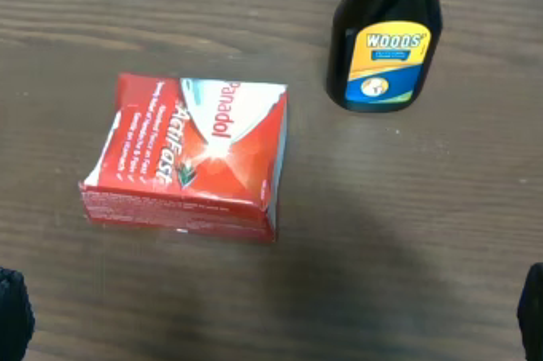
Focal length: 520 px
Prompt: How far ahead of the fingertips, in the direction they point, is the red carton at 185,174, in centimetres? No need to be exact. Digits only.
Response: 11

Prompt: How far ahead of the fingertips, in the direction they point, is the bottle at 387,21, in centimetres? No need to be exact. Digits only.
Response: 16

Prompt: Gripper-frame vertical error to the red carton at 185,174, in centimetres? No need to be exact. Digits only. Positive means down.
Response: 5

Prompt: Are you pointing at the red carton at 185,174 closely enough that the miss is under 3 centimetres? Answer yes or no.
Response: no

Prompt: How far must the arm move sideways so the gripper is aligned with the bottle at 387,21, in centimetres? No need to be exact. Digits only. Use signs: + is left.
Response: -6

